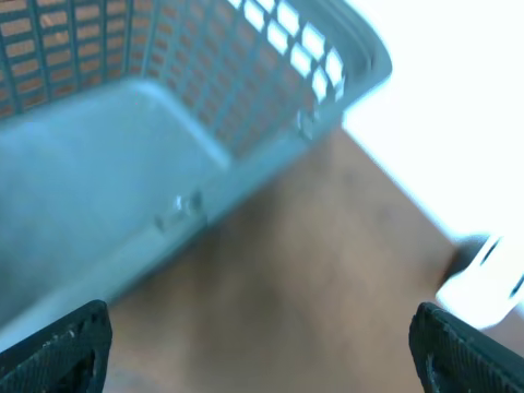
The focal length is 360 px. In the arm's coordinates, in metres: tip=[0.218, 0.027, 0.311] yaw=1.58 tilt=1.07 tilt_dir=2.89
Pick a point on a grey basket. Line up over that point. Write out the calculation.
Grey basket: at (69, 187)
Where the gripper would land: (117, 387)
Gap right in the image ~ -0.095 m
Gap up in the image ~ 0.200 m
Image right, in the arm's axes = (cos(yaw), sin(yaw)) = (cos(1.58), sin(1.58)) = (-0.009, 1.000)
Image up, in the arm's axes = (-sin(yaw), cos(yaw)) = (-1.000, -0.009)
Move = gap right * image right + gap up * image up = -0.095 * (-0.009, 1.000) + 0.200 * (-1.000, -0.009) = (-0.199, -0.097) m
Goal = tip + move = (0.218, 0.027) + (-0.199, -0.097) = (0.019, -0.070) m
Distance to move = sqrt((-0.199)**2 + (-0.097)**2) = 0.221 m
Lined up before moving (within 0.02 m)? 0.221 >= 0.02, so no
